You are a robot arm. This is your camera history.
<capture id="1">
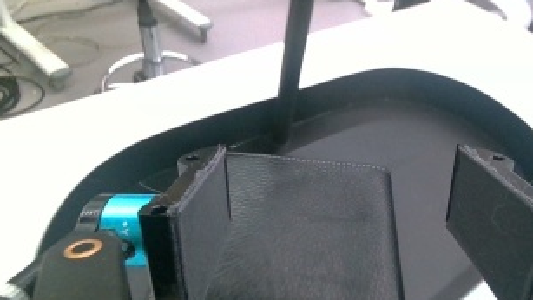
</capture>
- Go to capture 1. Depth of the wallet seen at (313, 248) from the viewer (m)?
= 0.191
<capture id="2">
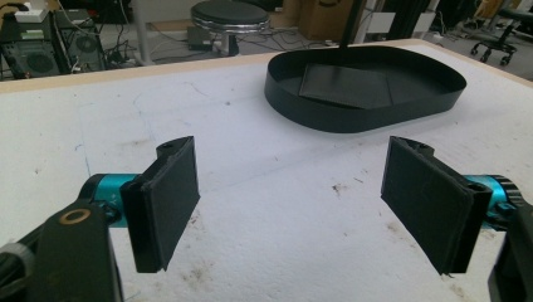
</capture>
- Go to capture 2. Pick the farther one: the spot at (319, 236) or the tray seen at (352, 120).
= tray seen at (352, 120)
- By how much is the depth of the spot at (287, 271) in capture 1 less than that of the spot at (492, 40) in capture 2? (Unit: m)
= 2.665
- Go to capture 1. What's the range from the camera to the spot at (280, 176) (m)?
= 0.224
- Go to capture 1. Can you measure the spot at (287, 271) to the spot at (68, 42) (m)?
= 1.578
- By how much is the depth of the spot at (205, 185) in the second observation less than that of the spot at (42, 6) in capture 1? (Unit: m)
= 1.467
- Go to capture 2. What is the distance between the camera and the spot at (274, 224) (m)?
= 0.194
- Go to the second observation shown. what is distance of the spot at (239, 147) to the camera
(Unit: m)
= 0.254
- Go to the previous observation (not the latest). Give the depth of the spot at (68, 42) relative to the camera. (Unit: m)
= 1.501
